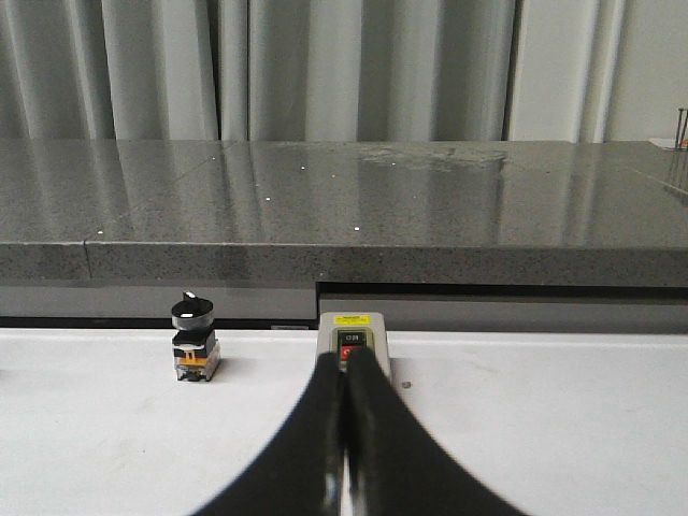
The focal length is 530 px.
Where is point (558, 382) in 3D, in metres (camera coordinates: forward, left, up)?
(0.460, -0.188, -0.118)

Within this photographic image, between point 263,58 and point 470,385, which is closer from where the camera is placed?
point 470,385

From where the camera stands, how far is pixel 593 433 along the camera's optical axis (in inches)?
15.70

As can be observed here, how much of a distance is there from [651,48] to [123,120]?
1060 mm

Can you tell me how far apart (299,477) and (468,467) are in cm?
33.6

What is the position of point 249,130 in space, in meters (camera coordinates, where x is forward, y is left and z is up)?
(1.118, 0.191, 0.242)

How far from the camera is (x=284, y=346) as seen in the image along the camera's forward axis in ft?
1.694

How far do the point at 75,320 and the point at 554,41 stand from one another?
96.2 centimetres

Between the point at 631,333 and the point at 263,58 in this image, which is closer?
the point at 631,333

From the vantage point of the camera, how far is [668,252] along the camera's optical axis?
0.493 meters

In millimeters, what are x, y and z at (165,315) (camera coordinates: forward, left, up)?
(547, 181, -72)

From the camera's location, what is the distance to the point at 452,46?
107.6cm

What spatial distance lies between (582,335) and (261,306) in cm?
32.5

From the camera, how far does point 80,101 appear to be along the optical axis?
3.704 feet

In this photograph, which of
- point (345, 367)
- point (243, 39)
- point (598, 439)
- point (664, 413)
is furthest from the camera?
point (243, 39)

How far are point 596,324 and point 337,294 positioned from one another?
0.861 ft

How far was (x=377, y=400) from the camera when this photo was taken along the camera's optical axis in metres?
0.089

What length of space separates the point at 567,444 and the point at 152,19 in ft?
3.447

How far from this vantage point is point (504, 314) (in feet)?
1.761

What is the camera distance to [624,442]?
1.279 ft

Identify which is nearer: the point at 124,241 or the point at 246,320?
the point at 124,241

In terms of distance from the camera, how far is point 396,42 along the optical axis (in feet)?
3.637

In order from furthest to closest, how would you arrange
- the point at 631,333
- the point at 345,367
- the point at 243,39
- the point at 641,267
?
the point at 243,39
the point at 631,333
the point at 641,267
the point at 345,367
